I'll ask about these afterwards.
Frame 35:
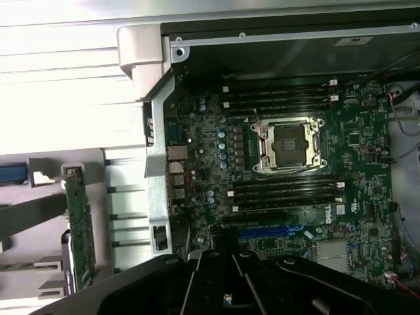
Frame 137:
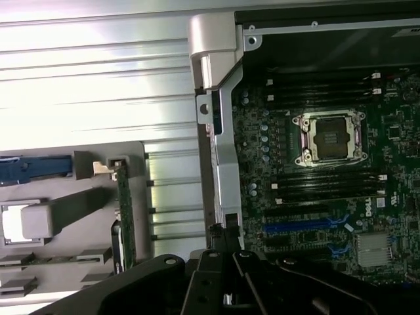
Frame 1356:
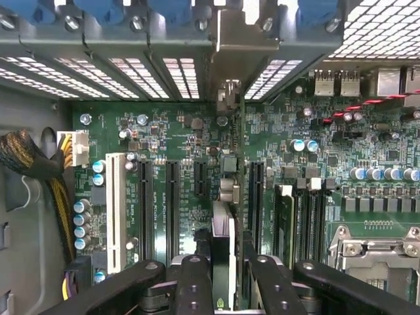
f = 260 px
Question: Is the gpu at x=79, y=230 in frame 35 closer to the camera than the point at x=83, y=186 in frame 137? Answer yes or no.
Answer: Yes.

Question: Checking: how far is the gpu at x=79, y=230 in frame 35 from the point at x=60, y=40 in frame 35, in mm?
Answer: 262 mm.

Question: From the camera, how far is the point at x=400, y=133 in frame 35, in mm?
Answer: 357 mm.

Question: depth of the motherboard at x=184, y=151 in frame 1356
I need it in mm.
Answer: 189 mm.

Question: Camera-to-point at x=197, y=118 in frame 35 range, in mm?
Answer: 347 mm.

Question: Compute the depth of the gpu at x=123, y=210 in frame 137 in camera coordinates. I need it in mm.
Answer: 297 mm.

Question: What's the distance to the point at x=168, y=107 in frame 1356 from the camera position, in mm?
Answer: 187 mm.

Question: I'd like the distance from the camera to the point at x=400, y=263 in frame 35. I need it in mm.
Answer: 359 mm.

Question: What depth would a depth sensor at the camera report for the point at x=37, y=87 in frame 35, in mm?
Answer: 363 mm.

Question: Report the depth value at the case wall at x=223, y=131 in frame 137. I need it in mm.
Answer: 217 mm.

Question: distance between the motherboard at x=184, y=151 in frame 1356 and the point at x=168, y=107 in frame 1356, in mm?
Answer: 34 mm.

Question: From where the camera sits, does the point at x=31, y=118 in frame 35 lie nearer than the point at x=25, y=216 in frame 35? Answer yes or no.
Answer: No.

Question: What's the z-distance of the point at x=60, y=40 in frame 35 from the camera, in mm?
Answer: 359 mm.

